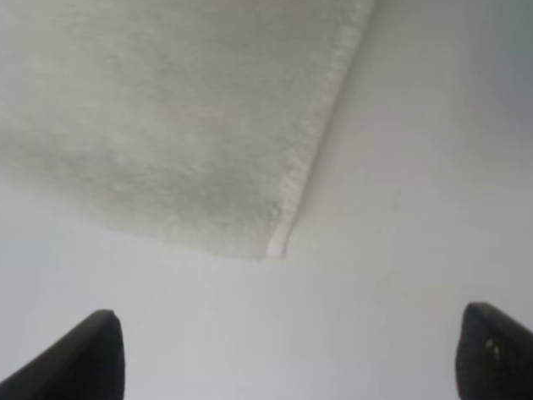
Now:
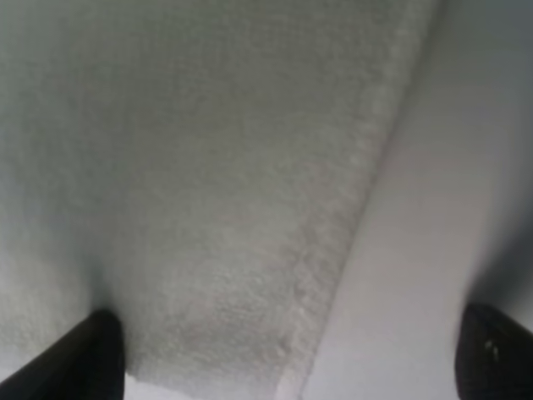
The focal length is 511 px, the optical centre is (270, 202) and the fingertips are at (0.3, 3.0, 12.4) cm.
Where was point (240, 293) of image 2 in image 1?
[244, 164]
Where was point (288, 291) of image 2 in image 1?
[280, 167]
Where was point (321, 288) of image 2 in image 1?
[303, 162]
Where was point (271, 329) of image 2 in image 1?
[267, 195]
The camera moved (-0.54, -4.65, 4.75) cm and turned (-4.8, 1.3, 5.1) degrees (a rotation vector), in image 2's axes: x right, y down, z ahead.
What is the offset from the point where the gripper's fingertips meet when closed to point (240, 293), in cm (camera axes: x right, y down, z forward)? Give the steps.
In image 1: (244, 164)
Lens distortion: small
With the camera's turn undone = (244, 164) rotated by (4.8, -1.3, -5.1) degrees = (227, 124)
Disparity in y = 124 - 293 = -169 px
Pixels from centre = 124 - 202 = -78 px
Depth = (focal length * move down - pixels from centre * move ahead) / disparity = (511 * (-4.65) - (-78) * 4.75) / (-169) = (-2376.15 - (-370.5)) / (-169) = -2005.65 / (-169) = 11.9 cm
Right of the camera = (x - centre x) * depth / focal length = (240 - 270) * 11.9 / 511 = -0.7 cm
Down from the camera = (y - centre y) * depth / focal length = (293 - 202) * 11.9 / 511 = 2.1 cm
From the fingertips = (right, down, depth) - fingertips = (-0.7, 2.1, 11.9) - (0.3, 3.0, 12.4) = (-1.0, -0.9, -0.5) cm
Between the fingers? maybe
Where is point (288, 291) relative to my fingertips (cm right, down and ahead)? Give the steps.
In image 1: (280, 167)
Lens distortion: small
With the camera's turn undone = (280, 167) rotated by (4.8, -1.3, -5.1) degrees = (263, 123)
Disparity in y = 123 - 291 = -168 px
Pixels from centre = 123 - 202 = -79 px
Depth = (focal length * move down - pixels from centre * move ahead) / disparity = (511 * (-4.65) - (-79) * 4.75) / (-168) = (-2376.15 - (-375.25)) / (-168) = -2000.9 / (-168) = 11.9 cm
Right of the camera = (x - centre x) * depth / focal length = (288 - 270) * 11.9 / 511 = 0.4 cm
Down from the camera = (y - centre y) * depth / focal length = (291 - 202) * 11.9 / 511 = 2.1 cm
From the fingertips = (right, down, depth) - fingertips = (0.4, 2.1, 11.9) - (0.3, 3.0, 12.4) = (0.1, -0.9, -0.5) cm
Between the fingers? maybe
